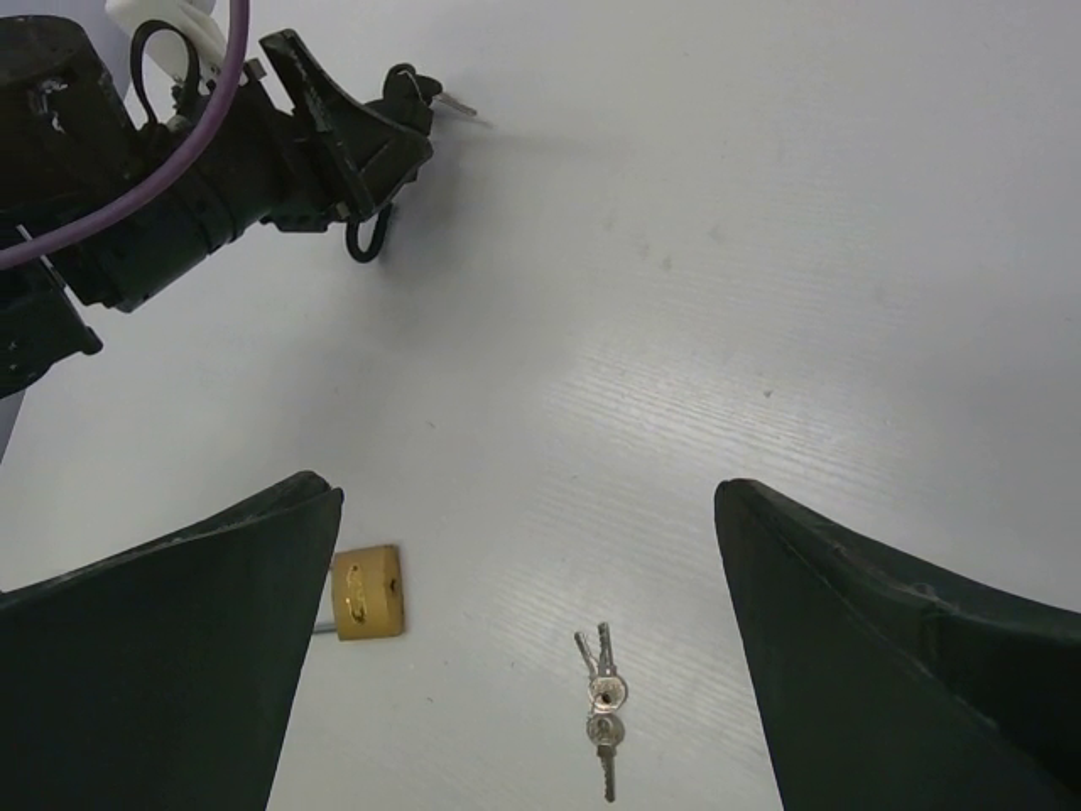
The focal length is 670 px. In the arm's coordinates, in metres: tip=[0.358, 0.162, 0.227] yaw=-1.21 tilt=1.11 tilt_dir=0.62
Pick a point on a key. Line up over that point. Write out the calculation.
Key: at (605, 730)
Where the gripper would land: (724, 506)
Offset right in the image ≈ -0.067 m
Offset up in the image ≈ -0.117 m
Image right, in the arm's axes = (cos(yaw), sin(yaw)) = (cos(-1.21), sin(-1.21)) = (0.353, -0.936)
Image up, in the arm's axes = (-sin(yaw), cos(yaw)) = (0.936, 0.353)
Move = offset right × image right + offset up × image up = -0.067 × (0.353, -0.936) + (-0.117) × (0.936, 0.353) = (-0.133, 0.021) m
Target = tip + move = (0.358, 0.162) + (-0.133, 0.021) = (0.225, 0.183) m
Distance to move = √((-0.133)² + 0.021²) = 0.135 m
Lined up already (within 0.02 m)? 0.135 ≥ 0.02, so no
